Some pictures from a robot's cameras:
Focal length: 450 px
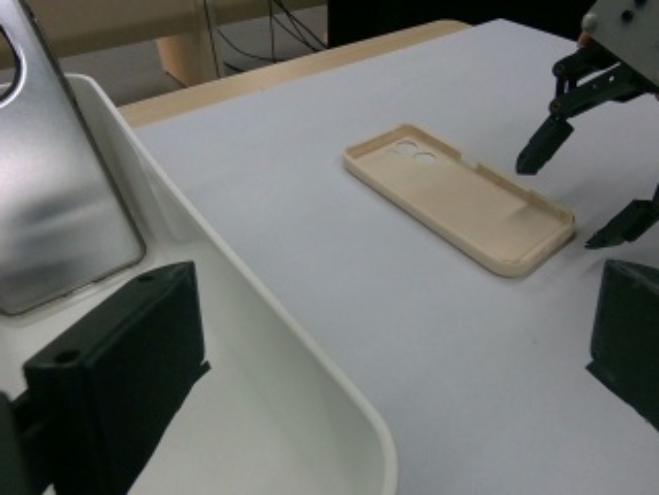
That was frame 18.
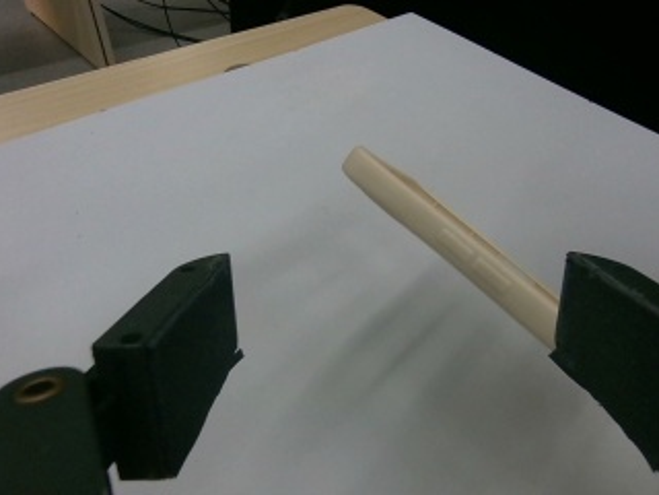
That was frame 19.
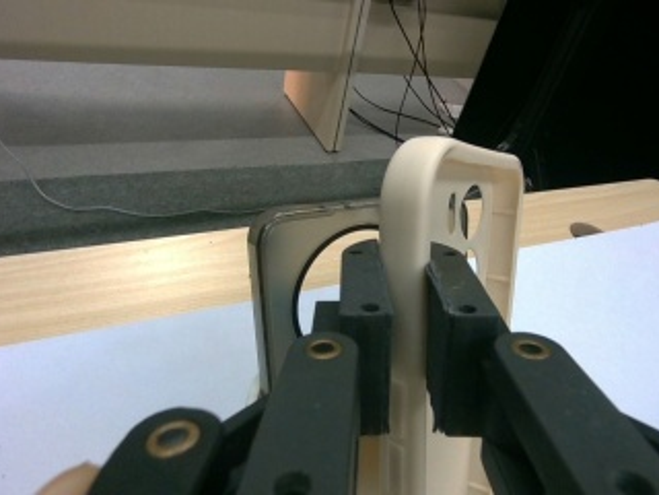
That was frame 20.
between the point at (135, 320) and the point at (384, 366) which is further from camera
The point at (135, 320)
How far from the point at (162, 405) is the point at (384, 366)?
Around 197 mm
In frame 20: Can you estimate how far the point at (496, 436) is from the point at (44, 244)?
Around 1401 mm
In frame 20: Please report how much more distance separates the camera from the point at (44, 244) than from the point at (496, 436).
Around 1161 mm
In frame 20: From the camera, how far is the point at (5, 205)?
Around 1317 mm
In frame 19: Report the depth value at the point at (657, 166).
Around 387 mm
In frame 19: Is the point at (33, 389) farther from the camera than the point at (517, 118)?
No
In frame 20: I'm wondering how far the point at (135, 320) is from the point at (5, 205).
Around 1297 mm
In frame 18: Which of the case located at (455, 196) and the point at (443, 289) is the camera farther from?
The case located at (455, 196)
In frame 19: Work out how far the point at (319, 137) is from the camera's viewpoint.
Around 365 mm
